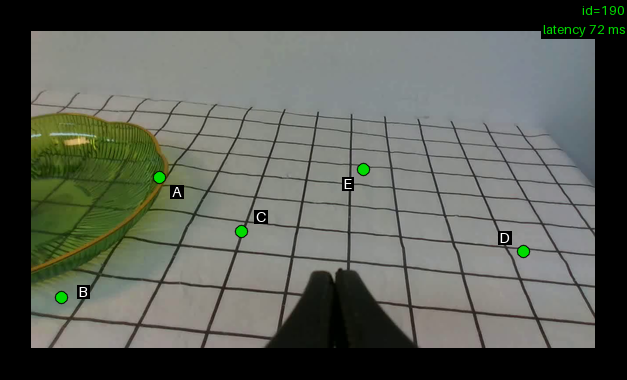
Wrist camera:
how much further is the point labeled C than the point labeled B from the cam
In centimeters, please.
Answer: by 7.8 cm
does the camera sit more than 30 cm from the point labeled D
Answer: Yes.
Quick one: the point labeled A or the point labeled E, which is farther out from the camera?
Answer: It would be the point labeled E.
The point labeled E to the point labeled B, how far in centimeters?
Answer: 33.1 cm or so.
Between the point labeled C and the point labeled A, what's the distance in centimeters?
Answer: Approximately 9.1 cm.
